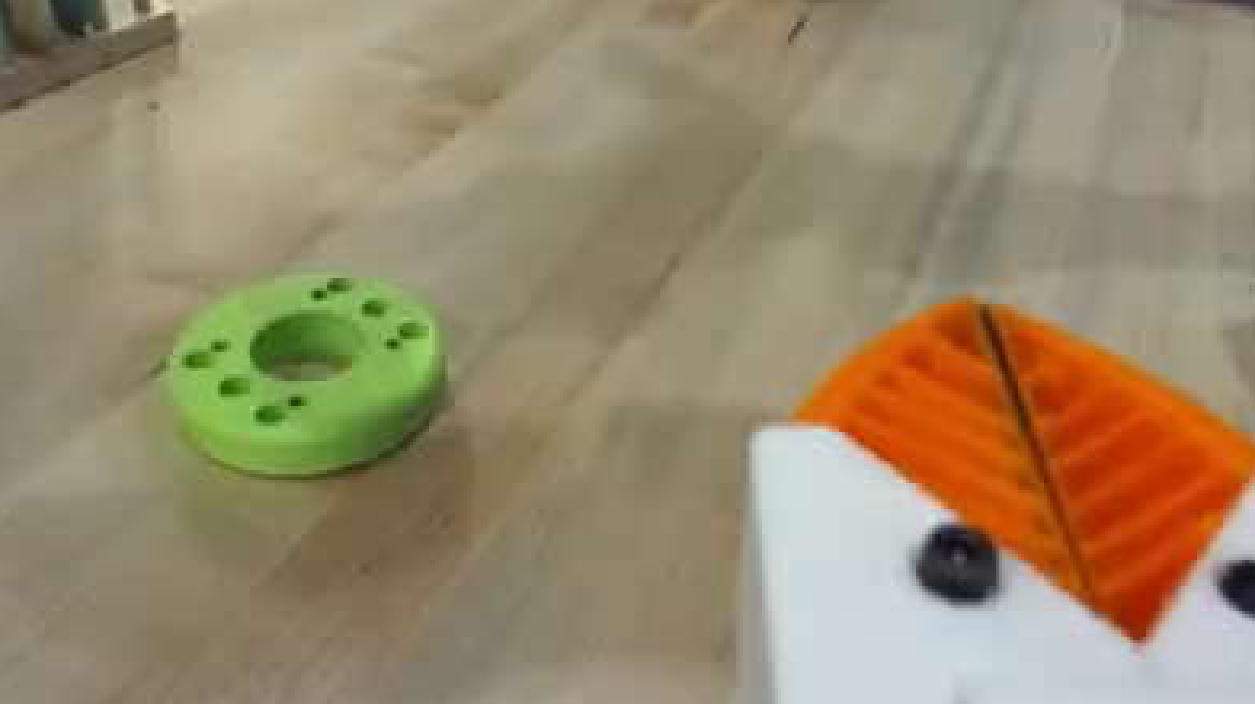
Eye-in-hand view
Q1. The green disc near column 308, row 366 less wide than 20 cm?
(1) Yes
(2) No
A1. (1)

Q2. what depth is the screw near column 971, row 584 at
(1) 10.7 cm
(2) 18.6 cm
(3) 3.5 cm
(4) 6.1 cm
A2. (1)

